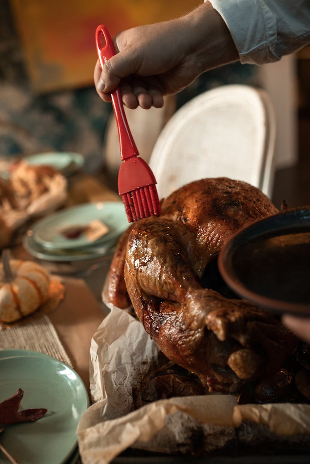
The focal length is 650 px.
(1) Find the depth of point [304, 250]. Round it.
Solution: about 65cm
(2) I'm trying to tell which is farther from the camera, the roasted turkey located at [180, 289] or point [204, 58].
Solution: point [204, 58]
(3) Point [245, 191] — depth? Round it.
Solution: about 86cm
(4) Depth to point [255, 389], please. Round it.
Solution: about 75cm
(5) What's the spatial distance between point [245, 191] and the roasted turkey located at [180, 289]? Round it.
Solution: about 18cm
